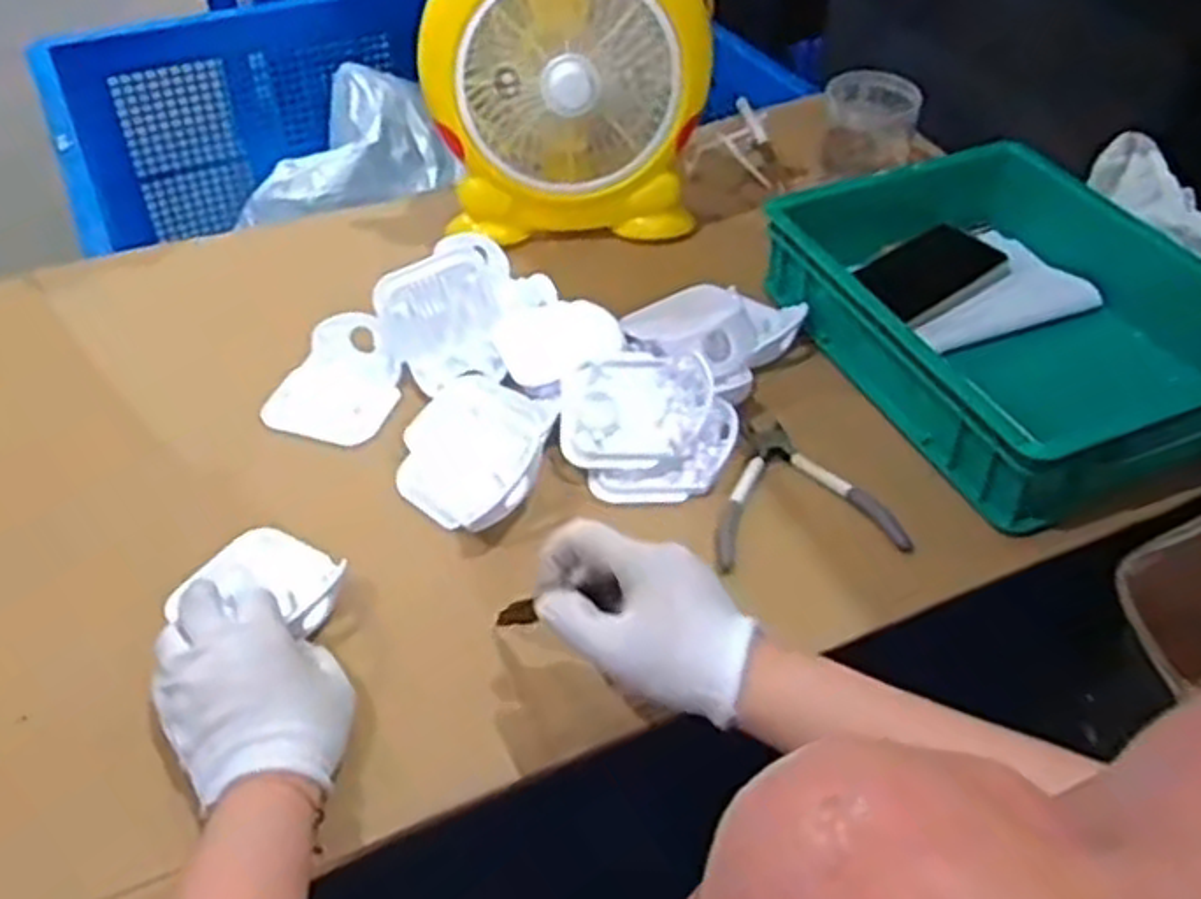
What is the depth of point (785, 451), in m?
0.730
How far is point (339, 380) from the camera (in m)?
0.798
